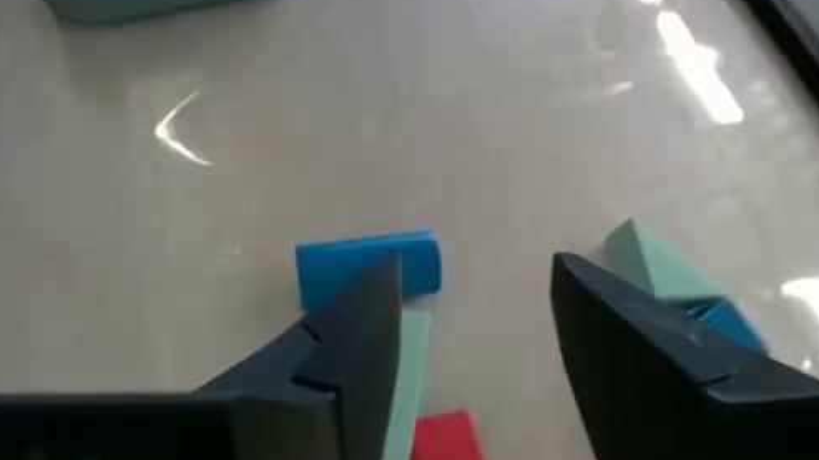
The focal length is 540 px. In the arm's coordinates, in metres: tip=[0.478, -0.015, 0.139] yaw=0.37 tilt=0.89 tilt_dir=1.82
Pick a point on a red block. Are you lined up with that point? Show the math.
Red block: pixel (451, 452)
Going straight down, the gripper lands at: (413, 396)
Error right in the image ≈ 0.015 m
Error up in the image ≈ -0.023 m
Image right, in the arm's axes = (cos(yaw), sin(yaw)) = (cos(0.37), sin(0.37)) = (0.932, 0.362)
Image up, in the arm's axes = (-sin(yaw), cos(yaw)) = (-0.362, 0.932)
Move = error right × image right + error up × image up = 0.015 × (0.932, 0.362) + (-0.023) × (-0.362, 0.932) = (0.022, -0.016) m
New position = tip + move = (0.478, -0.015) + (0.022, -0.016) = (0.500, -0.031) m
Length of the move = √(0.022² + (-0.016)²) = 0.027 m
Lined up (within 0.02 m)? 0.027 ≥ 0.02, so no
